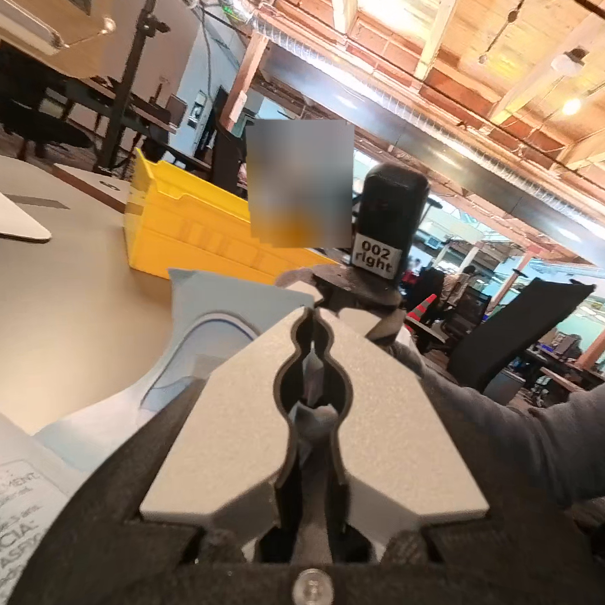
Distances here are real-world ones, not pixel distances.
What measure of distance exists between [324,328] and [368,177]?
17.7 centimetres

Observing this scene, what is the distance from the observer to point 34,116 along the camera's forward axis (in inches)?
93.41

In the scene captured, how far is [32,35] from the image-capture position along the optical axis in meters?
0.35

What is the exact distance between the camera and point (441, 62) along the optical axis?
525.9cm

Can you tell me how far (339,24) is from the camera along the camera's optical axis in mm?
5157

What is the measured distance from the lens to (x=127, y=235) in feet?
1.61

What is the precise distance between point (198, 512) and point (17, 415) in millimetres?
159

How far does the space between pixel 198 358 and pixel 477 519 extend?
0.448 ft

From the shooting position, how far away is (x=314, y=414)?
0.984 ft

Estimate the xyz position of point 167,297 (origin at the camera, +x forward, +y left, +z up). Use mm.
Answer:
(393, 141, -1)

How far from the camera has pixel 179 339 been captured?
0.17 meters

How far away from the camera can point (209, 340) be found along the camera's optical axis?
0.17 m

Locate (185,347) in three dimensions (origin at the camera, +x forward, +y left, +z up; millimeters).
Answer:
(172, 55, -23)

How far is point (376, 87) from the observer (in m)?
5.39

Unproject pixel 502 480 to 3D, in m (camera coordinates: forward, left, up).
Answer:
(0.064, -0.039, -0.035)
